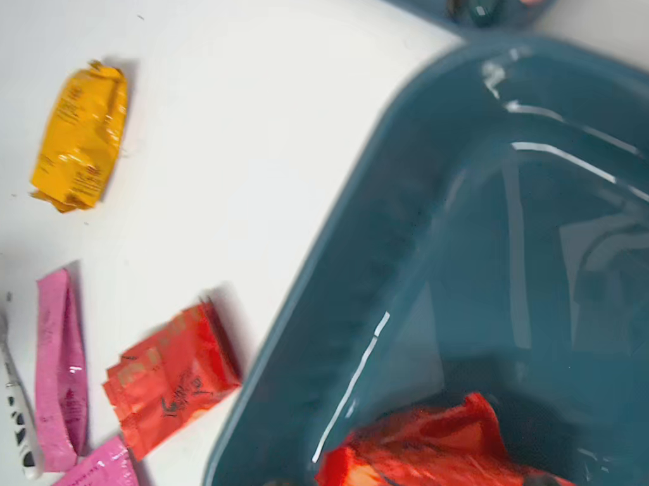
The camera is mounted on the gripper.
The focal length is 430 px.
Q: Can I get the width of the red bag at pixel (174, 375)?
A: About 6.1 centimetres, judging by the image.
